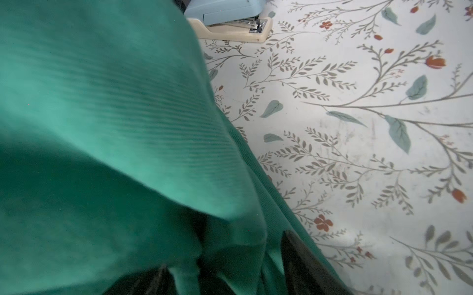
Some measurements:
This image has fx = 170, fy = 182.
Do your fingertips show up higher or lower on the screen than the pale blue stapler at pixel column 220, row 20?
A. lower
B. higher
A.
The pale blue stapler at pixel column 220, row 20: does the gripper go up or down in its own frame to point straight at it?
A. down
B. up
B.
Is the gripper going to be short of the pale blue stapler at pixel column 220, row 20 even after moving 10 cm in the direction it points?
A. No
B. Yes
B.
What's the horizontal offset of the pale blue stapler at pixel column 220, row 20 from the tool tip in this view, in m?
0.016 m left
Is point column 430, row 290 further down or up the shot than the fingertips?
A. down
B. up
A.
